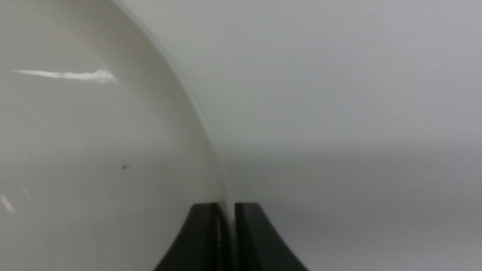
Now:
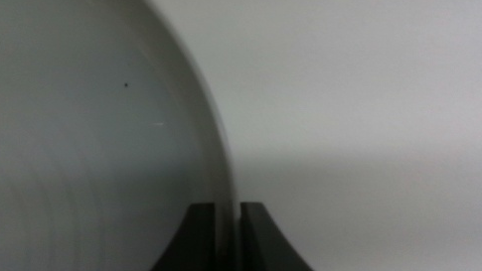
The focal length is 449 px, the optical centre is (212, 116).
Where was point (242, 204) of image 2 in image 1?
on the gripper
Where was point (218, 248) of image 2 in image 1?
on the gripper
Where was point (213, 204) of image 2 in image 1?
on the gripper
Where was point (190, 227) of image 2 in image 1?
on the gripper
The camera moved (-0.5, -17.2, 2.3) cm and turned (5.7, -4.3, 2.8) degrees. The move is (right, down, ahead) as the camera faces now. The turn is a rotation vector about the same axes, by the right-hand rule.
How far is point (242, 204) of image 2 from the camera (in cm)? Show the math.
Match in image 1: it moves with the camera, so can't triangulate
Depth by eye: about 11.3 cm
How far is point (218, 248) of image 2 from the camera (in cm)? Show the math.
Match in image 1: it moves with the camera, so can't triangulate
Depth by eye: about 8.9 cm
